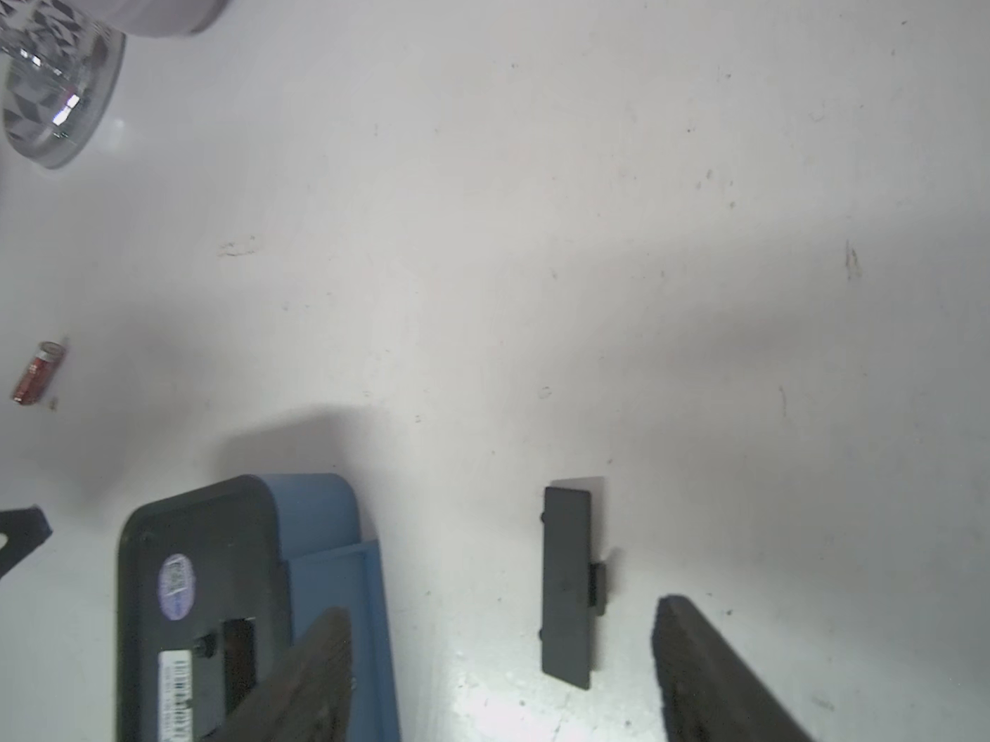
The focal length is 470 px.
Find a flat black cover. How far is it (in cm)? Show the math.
Location: (568, 587)
Edges: (542, 587), (605, 588)
Size in pixels = √((605 − 542)² + (588 − 587)²) = 63 px
Real size ≈ 1.9 cm
Distance = focal length × real size / size in pixels = 470 × 1.9 / 63 = 14.2 cm
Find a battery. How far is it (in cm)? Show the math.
Location: (39, 372)
Edges: (22, 405), (56, 342)
Size in pixels = √((56 − 22)² + (405 − 342)²) = 72 px
Real size ≈ 4.6 cm
Distance = focal length × real size / size in pixels = 470 × 4.6 / 72 = 30.0 cm
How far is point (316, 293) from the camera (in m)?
0.223
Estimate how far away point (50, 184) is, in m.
0.375
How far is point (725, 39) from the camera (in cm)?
16.0
